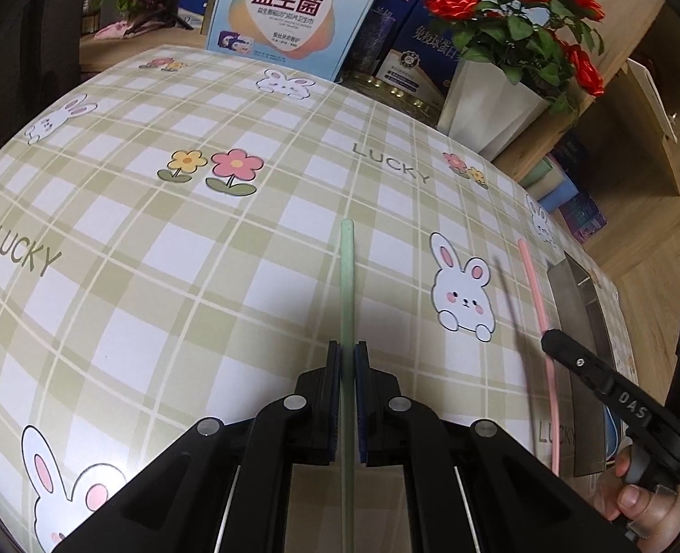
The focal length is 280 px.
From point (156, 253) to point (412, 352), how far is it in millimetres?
164

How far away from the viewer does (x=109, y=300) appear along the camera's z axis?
111mm

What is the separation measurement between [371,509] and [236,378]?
9.7 cm

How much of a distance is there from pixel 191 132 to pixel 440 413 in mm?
285

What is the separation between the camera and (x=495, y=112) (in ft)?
1.102

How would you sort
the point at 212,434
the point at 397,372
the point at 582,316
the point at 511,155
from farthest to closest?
1. the point at 511,155
2. the point at 582,316
3. the point at 397,372
4. the point at 212,434

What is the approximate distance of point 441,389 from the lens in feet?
0.522

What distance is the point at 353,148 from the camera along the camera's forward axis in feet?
0.864

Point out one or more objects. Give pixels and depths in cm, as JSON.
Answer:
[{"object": "white planter", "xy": [490, 106], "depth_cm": 33.1}, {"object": "worktop", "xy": [174, 265], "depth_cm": 13.7}]

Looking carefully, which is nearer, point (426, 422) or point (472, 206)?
point (426, 422)

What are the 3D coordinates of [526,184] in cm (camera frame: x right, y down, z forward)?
(37.0, -18.4, 44.5)

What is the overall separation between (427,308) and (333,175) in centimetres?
13.1

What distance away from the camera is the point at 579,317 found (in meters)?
0.234

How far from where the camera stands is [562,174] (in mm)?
437

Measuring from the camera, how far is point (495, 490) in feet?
0.134

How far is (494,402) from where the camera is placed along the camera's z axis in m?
0.168

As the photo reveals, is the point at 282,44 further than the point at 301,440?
Yes

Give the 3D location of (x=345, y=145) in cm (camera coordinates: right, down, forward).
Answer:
(0.5, -13.2, 26.1)
